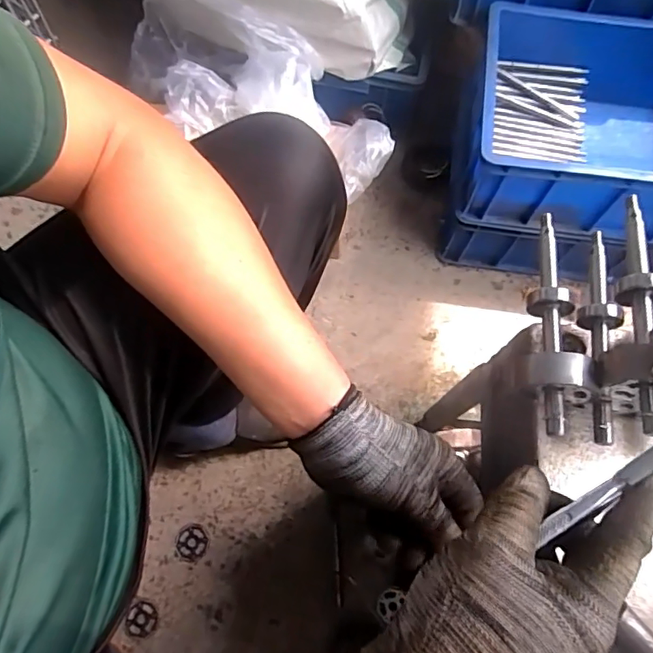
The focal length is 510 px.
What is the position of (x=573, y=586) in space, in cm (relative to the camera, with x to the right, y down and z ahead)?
(11.5, 12.1, 23.7)

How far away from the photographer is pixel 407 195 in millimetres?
953

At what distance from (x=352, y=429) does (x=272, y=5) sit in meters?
0.714

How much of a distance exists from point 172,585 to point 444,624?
619 millimetres

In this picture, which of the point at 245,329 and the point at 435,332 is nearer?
the point at 245,329

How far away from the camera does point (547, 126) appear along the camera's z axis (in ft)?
2.661

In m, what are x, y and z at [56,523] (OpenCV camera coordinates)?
(-0.169, 0.123, 0.320)

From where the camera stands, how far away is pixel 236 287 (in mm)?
348

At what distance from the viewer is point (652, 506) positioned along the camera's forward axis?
249 mm

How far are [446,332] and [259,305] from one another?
0.574 m

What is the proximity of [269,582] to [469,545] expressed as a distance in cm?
57.8

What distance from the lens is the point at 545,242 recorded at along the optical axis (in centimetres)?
37.7

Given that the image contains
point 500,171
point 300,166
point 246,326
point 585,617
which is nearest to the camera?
point 585,617

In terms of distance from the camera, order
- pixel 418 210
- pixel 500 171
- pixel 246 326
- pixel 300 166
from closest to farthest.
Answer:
pixel 246 326 → pixel 300 166 → pixel 500 171 → pixel 418 210

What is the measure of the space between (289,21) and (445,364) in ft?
1.970

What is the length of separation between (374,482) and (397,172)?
0.751 metres

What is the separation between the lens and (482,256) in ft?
2.948

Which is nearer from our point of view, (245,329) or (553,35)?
(245,329)

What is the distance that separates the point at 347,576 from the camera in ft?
2.404

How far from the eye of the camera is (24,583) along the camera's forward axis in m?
0.289

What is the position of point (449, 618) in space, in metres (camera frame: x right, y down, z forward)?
(0.056, 0.133, 0.233)

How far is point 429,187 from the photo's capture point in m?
0.938
